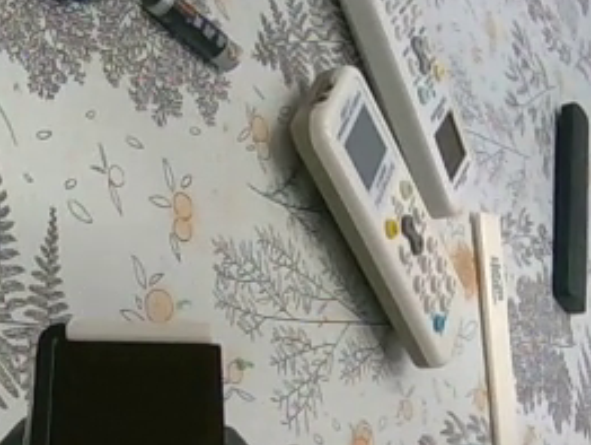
**Question:** How far is the surface at (x=159, y=102) from me, looking through this camera?
[A] 0.592 metres
[B] 0.287 metres
**Answer:** B

**Question:** Length of the straight line joining the surface at (x=497, y=303) and the surface at (x=159, y=102)?
[A] 0.155 metres
[B] 0.512 metres
[C] 0.282 metres
[D] 0.931 metres
**Answer:** C

**Question:** Distance from the surface at (x=48, y=204) to the surface at (x=271, y=432)?
[A] 0.075 metres
[B] 0.199 metres
[C] 0.122 metres
**Answer:** C

**Question:** Tell me which of the surface at (x=249, y=333) and the surface at (x=48, y=204) is more distant from the lens.
[A] the surface at (x=249, y=333)
[B] the surface at (x=48, y=204)
**Answer:** A

**Question:** For this image, determine the depth of the surface at (x=172, y=163).
[A] 0.197 metres
[B] 0.288 metres
**Answer:** B

**Question:** Is it the case that the surface at (x=271, y=432) is closer to the camera than the surface at (x=413, y=197)?
[A] Yes
[B] No
**Answer:** A

